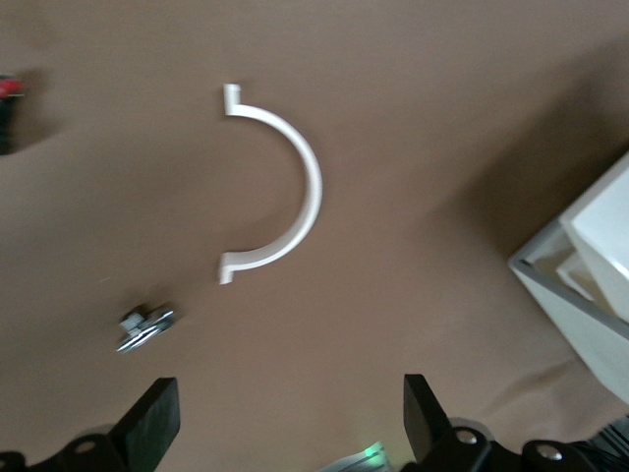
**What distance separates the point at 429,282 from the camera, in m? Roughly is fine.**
0.49 m

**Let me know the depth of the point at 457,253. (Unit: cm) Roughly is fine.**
48 cm

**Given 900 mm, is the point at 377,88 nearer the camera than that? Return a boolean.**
True

